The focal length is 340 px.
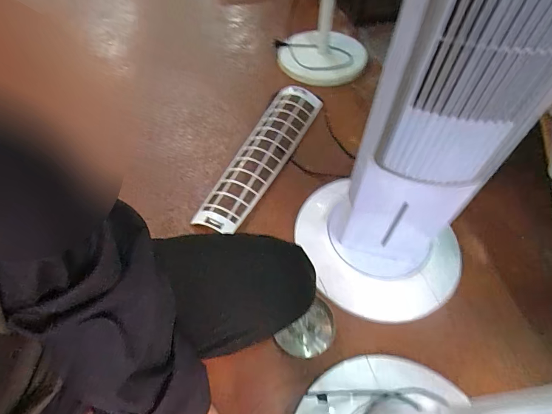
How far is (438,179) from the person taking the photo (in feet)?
1.518

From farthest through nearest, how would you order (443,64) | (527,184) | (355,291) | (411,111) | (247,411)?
1. (527,184)
2. (355,291)
3. (247,411)
4. (411,111)
5. (443,64)

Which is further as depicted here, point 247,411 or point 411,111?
point 247,411

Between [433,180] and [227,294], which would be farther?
[433,180]

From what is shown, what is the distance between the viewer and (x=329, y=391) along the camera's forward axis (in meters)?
0.578

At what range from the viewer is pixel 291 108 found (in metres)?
0.990

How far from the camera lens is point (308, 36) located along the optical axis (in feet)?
3.859

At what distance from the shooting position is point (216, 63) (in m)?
1.291

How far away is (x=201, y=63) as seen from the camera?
4.342 feet

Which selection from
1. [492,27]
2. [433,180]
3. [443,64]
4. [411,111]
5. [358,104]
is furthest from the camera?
[358,104]

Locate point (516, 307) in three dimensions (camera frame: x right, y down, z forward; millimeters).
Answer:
(451, 188, 681)

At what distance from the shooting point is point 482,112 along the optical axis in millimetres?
361

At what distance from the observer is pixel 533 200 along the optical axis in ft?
2.435

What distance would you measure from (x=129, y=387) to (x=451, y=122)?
1.348ft

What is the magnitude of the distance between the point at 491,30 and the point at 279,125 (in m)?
0.676

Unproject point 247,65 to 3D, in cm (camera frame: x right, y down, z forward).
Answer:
(-10.7, -51.3, 121.1)

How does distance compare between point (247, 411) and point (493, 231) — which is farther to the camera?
point (493, 231)

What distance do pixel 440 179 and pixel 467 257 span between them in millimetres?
401

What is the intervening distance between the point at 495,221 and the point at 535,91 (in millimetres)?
516

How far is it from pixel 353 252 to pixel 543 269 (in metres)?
0.349

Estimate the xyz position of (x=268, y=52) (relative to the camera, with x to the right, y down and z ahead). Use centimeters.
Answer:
(-2.9, -55.5, 120.7)

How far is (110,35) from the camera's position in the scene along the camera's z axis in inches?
60.04

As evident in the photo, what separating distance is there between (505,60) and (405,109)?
10.2cm
